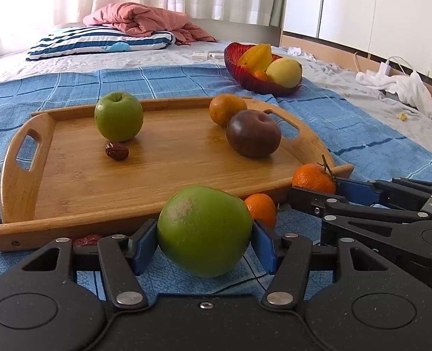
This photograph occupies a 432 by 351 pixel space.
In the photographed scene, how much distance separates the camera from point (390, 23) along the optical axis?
34.50 inches

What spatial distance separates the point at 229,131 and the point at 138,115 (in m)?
0.110

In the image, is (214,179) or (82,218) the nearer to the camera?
(82,218)

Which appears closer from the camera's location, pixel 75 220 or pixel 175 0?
pixel 75 220

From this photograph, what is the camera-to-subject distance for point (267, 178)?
0.911 feet

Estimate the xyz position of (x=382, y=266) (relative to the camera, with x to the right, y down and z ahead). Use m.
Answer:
(0.058, 0.032, 0.072)

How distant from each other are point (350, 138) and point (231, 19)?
1632mm

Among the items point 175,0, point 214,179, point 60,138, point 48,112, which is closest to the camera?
point 214,179

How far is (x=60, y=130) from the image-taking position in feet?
1.022

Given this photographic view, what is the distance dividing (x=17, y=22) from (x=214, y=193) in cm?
181.9

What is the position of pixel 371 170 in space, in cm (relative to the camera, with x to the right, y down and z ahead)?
(21.7, -0.4, 31.1)

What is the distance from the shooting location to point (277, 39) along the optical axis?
1.846 meters

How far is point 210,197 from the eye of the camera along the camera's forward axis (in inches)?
5.37

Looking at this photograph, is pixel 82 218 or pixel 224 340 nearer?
pixel 224 340

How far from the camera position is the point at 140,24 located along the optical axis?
3.261 feet

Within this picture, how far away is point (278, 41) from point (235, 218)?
6.941 ft

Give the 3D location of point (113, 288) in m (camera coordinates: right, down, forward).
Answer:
(-0.029, 0.033, 0.064)

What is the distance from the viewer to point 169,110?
398mm

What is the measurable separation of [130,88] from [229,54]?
0.932ft

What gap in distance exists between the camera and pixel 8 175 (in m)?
0.178

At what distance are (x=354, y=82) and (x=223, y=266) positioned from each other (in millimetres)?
1020

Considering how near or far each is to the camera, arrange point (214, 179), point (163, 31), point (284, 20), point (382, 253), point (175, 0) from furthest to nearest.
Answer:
1. point (284, 20)
2. point (175, 0)
3. point (163, 31)
4. point (214, 179)
5. point (382, 253)

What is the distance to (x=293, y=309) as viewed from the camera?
58 mm
